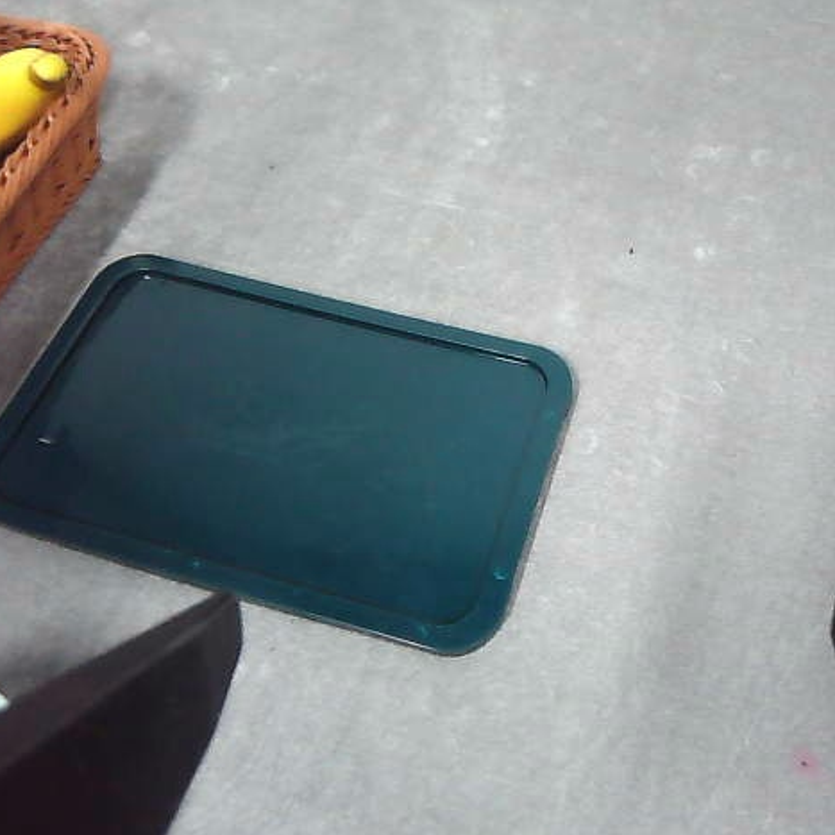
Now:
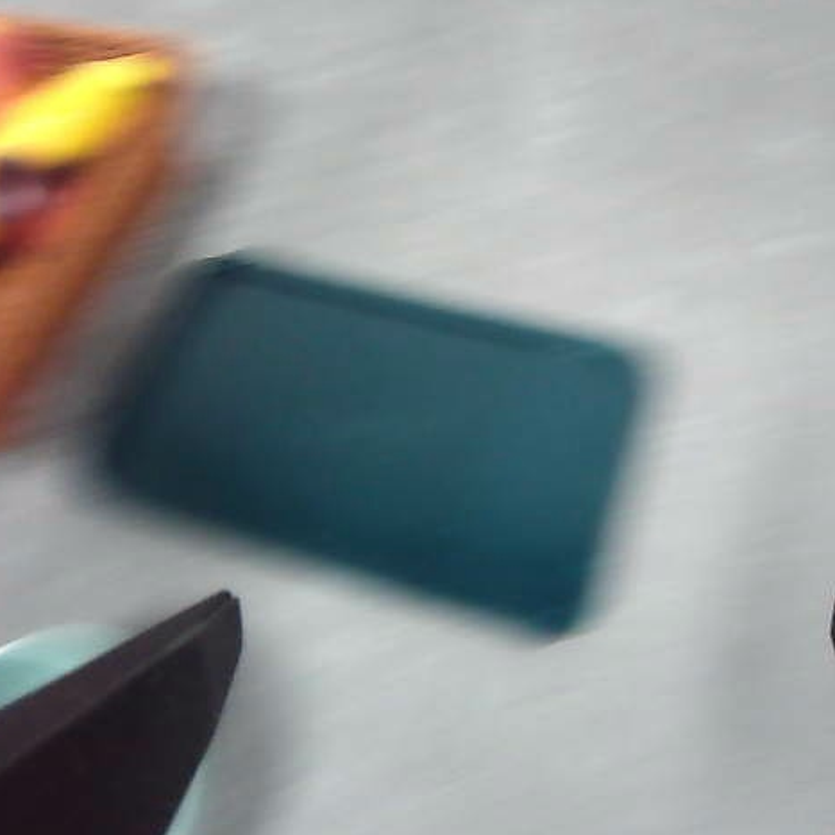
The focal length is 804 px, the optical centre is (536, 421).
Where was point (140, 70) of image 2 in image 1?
[44, 63]
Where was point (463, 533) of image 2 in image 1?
[371, 545]
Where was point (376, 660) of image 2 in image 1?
[272, 680]
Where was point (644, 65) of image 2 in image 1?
[575, 70]
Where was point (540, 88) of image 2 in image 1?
[469, 91]
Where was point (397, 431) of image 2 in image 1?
[306, 439]
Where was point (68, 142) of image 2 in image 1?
out of view
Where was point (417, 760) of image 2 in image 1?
[311, 786]
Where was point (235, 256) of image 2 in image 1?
[148, 258]
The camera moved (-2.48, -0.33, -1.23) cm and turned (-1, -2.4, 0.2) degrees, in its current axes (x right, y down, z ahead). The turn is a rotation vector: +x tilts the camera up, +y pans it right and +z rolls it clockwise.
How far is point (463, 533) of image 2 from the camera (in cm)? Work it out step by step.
Match in image 1: (371, 545)
Lens distortion: small
Without the rotation = (371, 545) rotated by (1, 2.4, -0.2) degrees = (407, 530)
Disparity in x = 407 − 463 = -56 px
Pixels from centre = 407 − 536 = -129 px
Depth = (focal length × move right − pixels from centre × move ahead) ÷ disparity = (804 × (-2.48) − (-129) × (-1.23)) ÷ (-56) = (-1993.92 − 158.67) ÷ (-56) = -2152.59 ÷ (-56) = 38.4 cm
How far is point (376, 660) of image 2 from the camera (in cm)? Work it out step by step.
Match in image 1: (272, 680)
Lens distortion: small
Without the rotation = (272, 680) rotated by (1, 2.4, -0.2) degrees = (311, 662)
Disparity in x = 311 − 376 = -65 px
Pixels from centre = 311 − 536 = -225 px
Depth = (focal length × move right − pixels from centre × move ahead) ÷ disparity = (804 × (-2.48) − (-225) × (-1.23)) ÷ (-65) = (-1993.92 − 276.75) ÷ (-65) = -2270.67 ÷ (-65) = 34.9 cm
